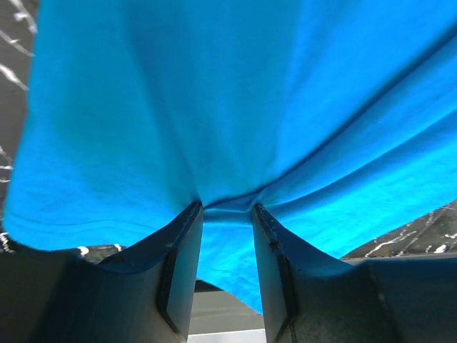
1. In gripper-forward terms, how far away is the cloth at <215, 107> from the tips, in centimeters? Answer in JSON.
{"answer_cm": 0.5}
